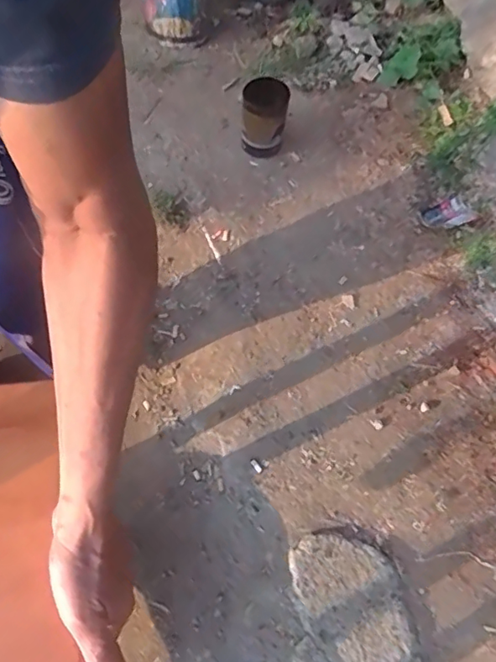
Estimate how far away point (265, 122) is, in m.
1.117
